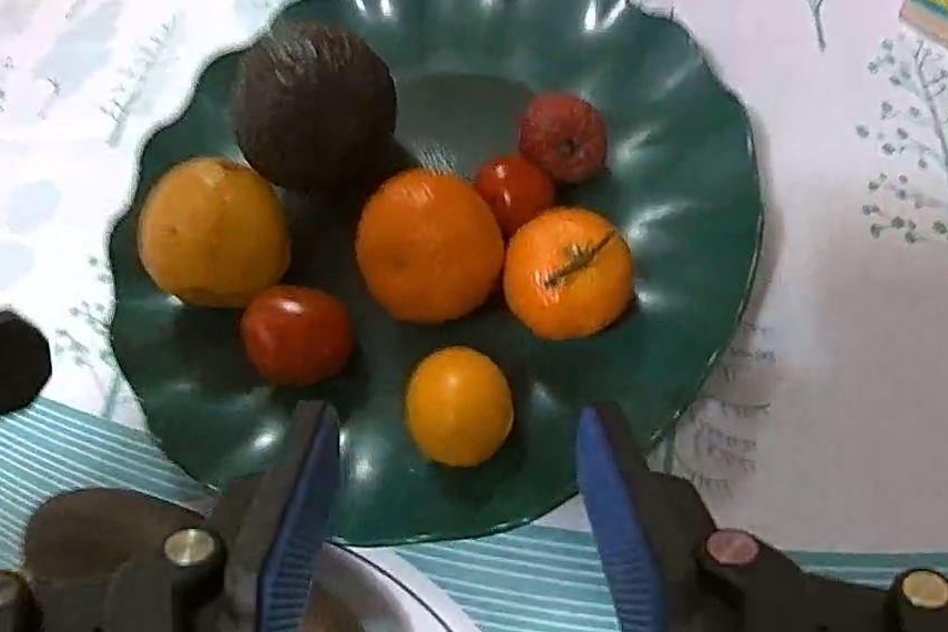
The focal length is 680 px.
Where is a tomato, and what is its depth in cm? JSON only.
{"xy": [297, 336], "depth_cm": 20.6}
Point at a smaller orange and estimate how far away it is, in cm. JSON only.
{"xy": [568, 265], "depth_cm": 18.9}
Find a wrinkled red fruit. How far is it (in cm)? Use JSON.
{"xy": [562, 135], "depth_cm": 22.3}
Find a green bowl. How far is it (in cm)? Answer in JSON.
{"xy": [482, 36], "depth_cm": 28.0}
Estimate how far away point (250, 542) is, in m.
0.080
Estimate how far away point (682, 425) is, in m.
0.196
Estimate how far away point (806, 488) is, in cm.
17.7
